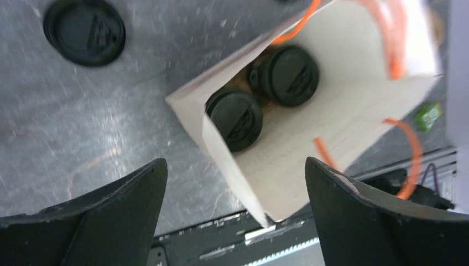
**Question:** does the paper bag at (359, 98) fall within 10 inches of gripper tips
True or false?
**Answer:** true

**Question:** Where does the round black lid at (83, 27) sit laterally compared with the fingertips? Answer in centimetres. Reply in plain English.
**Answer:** The arm's lateral step to align the jaws with the round black lid at (83, 27) is 20.3 centimetres left.

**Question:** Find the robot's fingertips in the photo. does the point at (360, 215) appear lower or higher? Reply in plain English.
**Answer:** The point at (360, 215) is lower in the photo.

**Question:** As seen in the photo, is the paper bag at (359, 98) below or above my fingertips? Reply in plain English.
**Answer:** In the photo, the paper bag at (359, 98) is above the fingertips.

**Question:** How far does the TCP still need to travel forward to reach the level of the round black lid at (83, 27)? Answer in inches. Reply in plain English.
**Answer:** The forward offset of the round black lid at (83, 27) from the gripper's fingertips along the tool axis is 9.1 inches.

